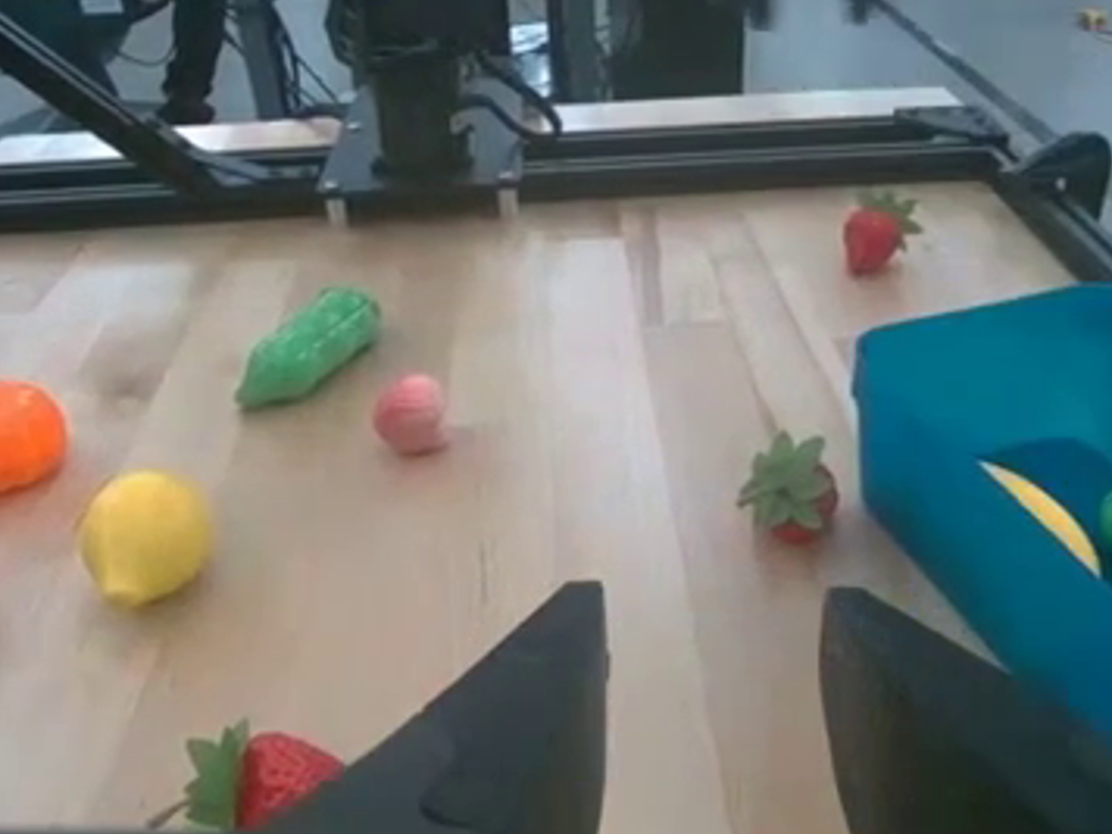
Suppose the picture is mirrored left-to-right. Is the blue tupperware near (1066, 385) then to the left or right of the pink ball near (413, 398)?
left
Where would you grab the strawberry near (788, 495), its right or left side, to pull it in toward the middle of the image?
left
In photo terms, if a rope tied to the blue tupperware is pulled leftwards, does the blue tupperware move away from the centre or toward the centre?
toward the centre
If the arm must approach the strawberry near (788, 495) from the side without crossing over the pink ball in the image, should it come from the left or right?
right
